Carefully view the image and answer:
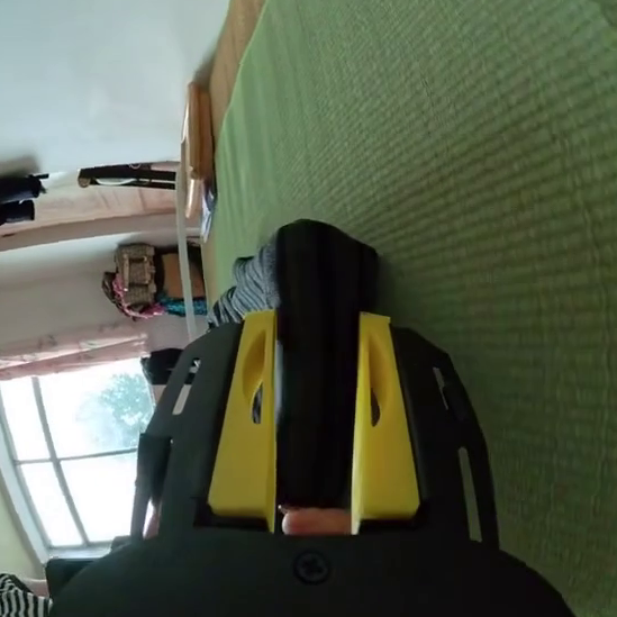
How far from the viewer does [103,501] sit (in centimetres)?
278.0

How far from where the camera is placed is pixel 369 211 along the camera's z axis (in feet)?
0.666

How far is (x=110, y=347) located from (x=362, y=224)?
324.3 centimetres

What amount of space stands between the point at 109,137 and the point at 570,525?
55.21 inches

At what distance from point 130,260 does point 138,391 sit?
5.035ft

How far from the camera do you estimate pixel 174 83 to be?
77.1 centimetres

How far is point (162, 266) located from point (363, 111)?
8.380 feet

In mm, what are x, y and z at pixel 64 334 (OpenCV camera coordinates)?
(-2393, 225, 2562)

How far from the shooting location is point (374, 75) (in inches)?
7.12

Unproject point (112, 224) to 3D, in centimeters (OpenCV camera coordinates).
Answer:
(-137.4, -60.2, 194.5)

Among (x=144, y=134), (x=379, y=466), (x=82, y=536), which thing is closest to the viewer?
(x=379, y=466)

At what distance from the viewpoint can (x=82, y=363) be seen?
2606mm

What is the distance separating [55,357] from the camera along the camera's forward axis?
99.10 inches

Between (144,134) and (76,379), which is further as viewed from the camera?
(76,379)

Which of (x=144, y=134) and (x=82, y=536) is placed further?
(x=82, y=536)

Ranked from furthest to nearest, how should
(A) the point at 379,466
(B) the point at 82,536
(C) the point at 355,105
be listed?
1. (B) the point at 82,536
2. (C) the point at 355,105
3. (A) the point at 379,466

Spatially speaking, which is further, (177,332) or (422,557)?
(177,332)

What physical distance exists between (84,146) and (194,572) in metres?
1.397

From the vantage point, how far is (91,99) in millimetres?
721

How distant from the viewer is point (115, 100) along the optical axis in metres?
0.764

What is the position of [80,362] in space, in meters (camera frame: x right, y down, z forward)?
(-2.234, 0.501, 2.599)

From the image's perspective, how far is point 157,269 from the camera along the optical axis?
2.400 metres

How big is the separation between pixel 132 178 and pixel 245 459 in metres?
1.513
